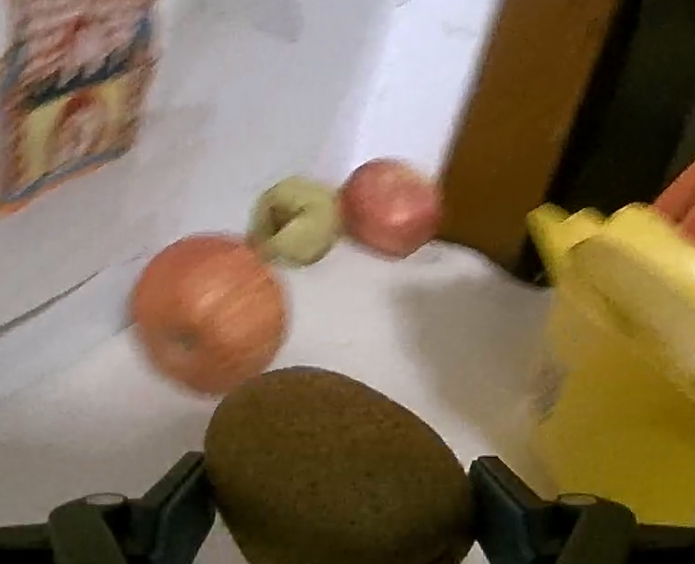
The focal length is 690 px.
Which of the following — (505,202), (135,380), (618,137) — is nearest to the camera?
(135,380)

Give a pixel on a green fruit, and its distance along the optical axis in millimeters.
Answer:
[294, 221], 393 millimeters

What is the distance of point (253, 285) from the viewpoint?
27.0 cm

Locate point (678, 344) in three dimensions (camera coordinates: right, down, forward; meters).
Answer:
(0.141, 0.026, 0.268)

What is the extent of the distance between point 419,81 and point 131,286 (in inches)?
11.43

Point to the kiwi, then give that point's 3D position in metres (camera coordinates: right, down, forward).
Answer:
[340,489], at (-0.001, 0.037, 0.120)

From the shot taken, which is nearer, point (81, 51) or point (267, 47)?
point (81, 51)

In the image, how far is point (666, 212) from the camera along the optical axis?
28.57 inches

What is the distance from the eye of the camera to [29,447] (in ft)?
0.743

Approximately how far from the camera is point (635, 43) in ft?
2.052

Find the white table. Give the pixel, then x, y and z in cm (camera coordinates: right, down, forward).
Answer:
(39,476), at (-10.8, 6.7, 21.6)

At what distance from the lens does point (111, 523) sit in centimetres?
9.6

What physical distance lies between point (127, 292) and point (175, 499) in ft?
0.665

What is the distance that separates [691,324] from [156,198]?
0.241 meters

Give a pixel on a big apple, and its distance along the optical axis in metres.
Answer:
[209,313], 0.260 metres

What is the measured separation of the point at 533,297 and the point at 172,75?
307mm

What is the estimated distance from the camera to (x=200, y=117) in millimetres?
304

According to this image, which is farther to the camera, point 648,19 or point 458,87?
point 648,19

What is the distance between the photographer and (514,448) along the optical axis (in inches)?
12.40

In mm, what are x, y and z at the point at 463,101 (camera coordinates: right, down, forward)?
(86, -134, 493)

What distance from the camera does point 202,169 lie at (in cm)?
32.6
